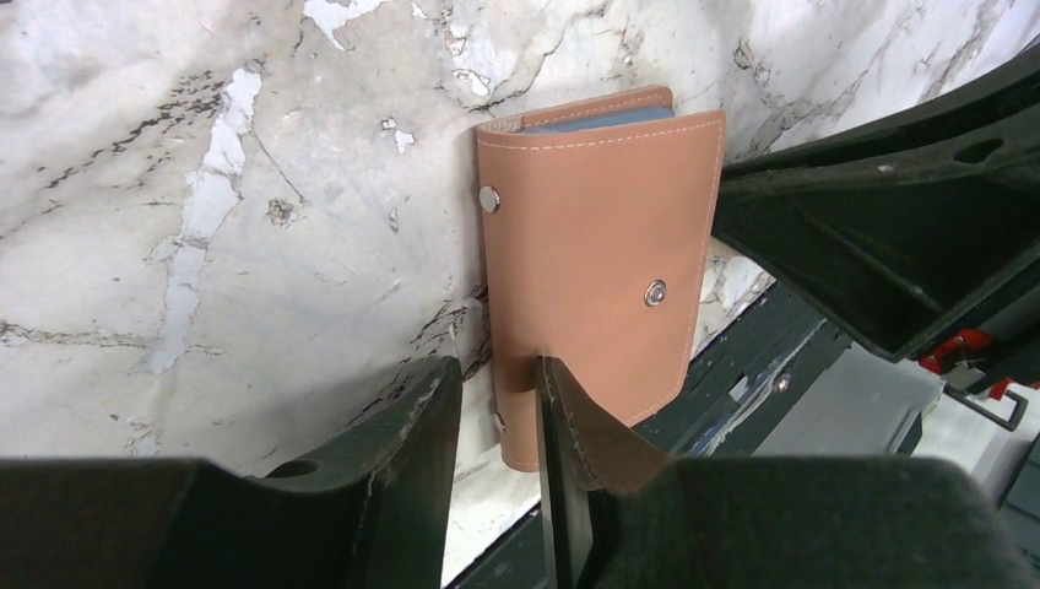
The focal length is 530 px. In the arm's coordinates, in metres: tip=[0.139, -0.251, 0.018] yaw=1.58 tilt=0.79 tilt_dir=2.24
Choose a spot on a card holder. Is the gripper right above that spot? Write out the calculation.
Card holder: pixel (597, 195)
Spot straight below the gripper: (499, 368)
Error right in the image ≈ 0.023 m
Error up in the image ≈ 0.047 m
Image right, in the arm's axes = (cos(yaw), sin(yaw)) = (cos(1.58), sin(1.58)) = (-0.009, 1.000)
Image up, in the arm's axes = (-sin(yaw), cos(yaw)) = (-1.000, -0.009)
Move = error right × image right + error up × image up = 0.023 × (-0.009, 1.000) + 0.047 × (-1.000, -0.009) = (-0.047, 0.023) m
Goal = tip + move = (0.139, -0.251) + (-0.047, 0.023) = (0.092, -0.228) m
Length of the move = √((-0.047)² + 0.023²) = 0.052 m
Lined up (within 0.02 m)? 0.052 ≥ 0.02, so no
